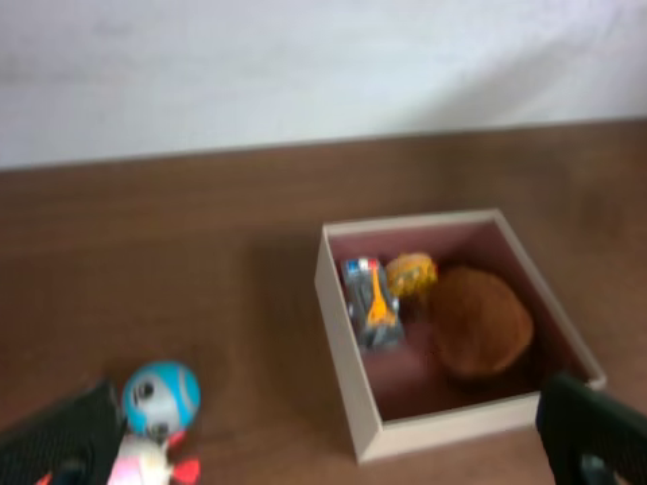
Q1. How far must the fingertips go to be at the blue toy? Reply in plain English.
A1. 28.2 centimetres.

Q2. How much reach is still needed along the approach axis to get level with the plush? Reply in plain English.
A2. 25.6 centimetres forward.

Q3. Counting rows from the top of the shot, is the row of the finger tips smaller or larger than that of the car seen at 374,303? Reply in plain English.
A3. The row number is larger for the finger tips.

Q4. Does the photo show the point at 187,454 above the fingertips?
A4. No.

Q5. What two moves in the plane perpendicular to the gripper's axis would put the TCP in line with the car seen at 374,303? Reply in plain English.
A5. Go 3.5 centimetres right and 14.6 centimetres down.

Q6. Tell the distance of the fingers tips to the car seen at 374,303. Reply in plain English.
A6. Roughly 29.5 centimetres.

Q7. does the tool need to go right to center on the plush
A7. yes

